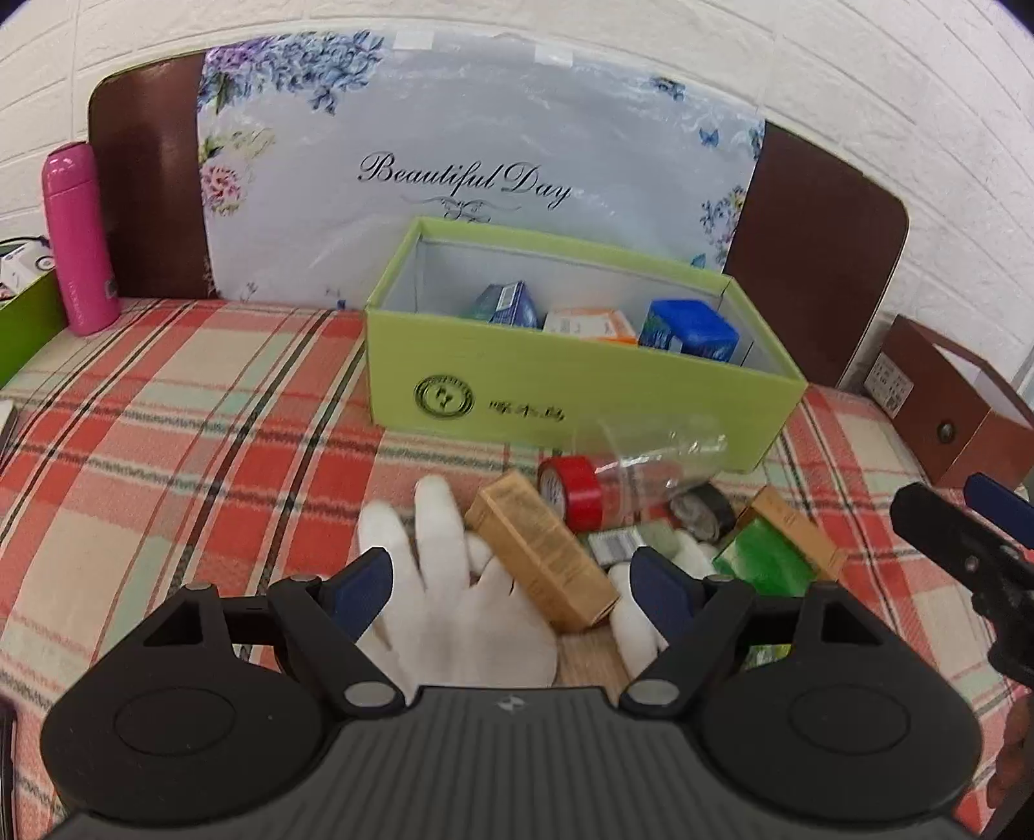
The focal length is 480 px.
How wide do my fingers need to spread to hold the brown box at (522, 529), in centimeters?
3.5 cm.
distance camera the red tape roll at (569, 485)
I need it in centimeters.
23.8 cm.
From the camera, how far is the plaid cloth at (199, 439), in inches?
10.5 in.
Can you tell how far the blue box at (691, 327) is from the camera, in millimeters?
316 mm.
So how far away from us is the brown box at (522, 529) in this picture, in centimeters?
21.6 cm.
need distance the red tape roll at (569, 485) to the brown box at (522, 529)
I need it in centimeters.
3.7 cm.
